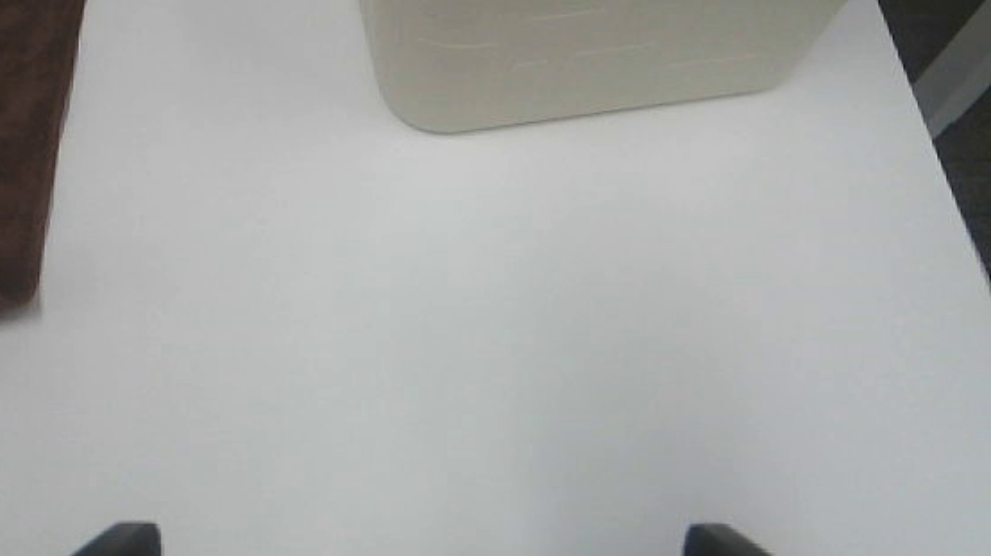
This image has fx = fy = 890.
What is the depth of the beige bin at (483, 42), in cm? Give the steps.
True span ≈ 19.4 cm
Opposite edges: (371, 44), (811, 44)
Span in pixels = 811 - 371 = 440 px
Depth = focal length * true span / span in pixels = 890 * 19.4 / 440 = 39.2 cm
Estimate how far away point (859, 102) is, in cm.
43.7
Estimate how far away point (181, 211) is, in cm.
40.1
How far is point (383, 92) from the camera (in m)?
0.419
